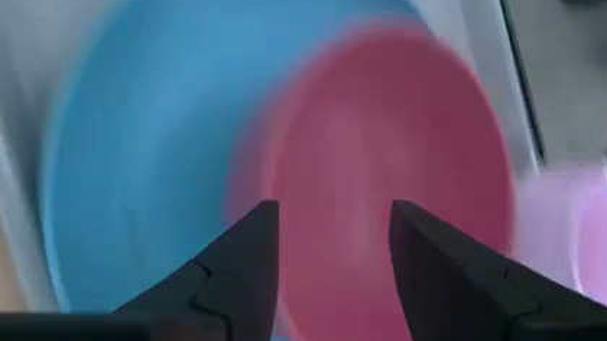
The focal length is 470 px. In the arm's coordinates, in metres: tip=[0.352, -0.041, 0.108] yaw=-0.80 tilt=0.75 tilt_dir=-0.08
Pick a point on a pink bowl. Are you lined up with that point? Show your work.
Pink bowl: at (389, 163)
Spot straight below the gripper: (161, 203)
Gap right in the picture ≈ 0.108 m
Gap up in the picture ≈ 0.019 m
Picture right, in the arm's axes = (cos(yaw), sin(yaw)) = (cos(-0.80), sin(-0.80)) = (0.697, -0.717)
Picture up, in the arm's axes = (-sin(yaw), cos(yaw)) = (0.717, 0.697)
Move = gap right × picture right + gap up × picture up = 0.108 × (0.697, -0.717) + 0.019 × (0.717, 0.697) = (0.089, -0.064) m
Target = tip + move = (0.352, -0.041) + (0.089, -0.064) = (0.441, -0.105) m
Length of the move = √(0.089² + (-0.064)²) = 0.110 m
Lined up (within 0.02 m)? 0.110 ≥ 0.02, so no
